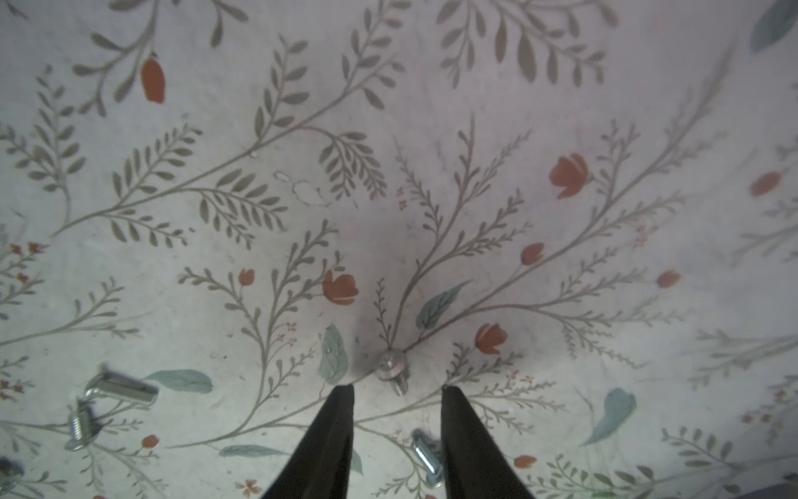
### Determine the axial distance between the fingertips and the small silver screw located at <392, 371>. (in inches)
0.5 inches.

